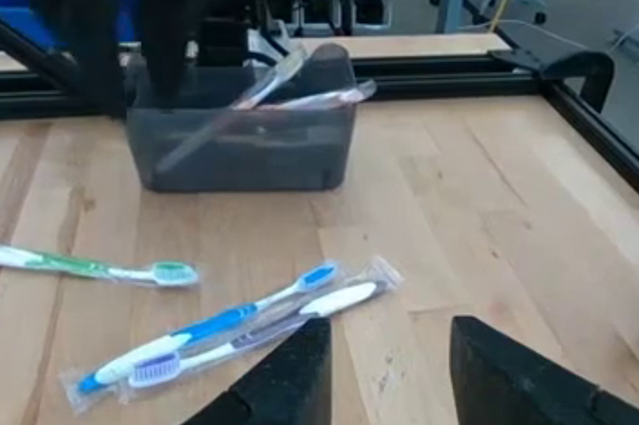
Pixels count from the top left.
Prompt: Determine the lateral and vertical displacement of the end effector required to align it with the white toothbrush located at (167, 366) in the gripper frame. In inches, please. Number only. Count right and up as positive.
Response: -4.4, -5.6

